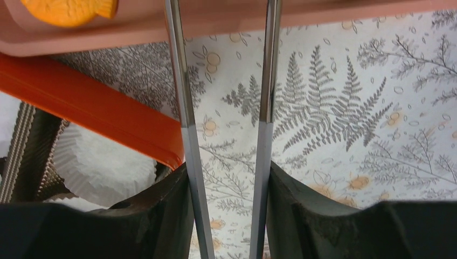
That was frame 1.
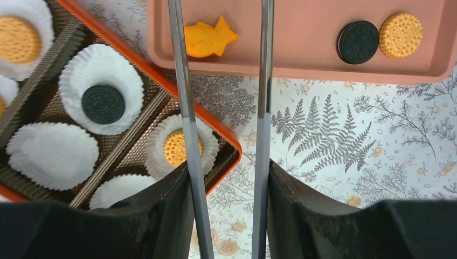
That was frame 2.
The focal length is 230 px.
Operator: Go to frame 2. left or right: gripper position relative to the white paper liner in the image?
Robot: right
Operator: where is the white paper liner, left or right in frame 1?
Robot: left
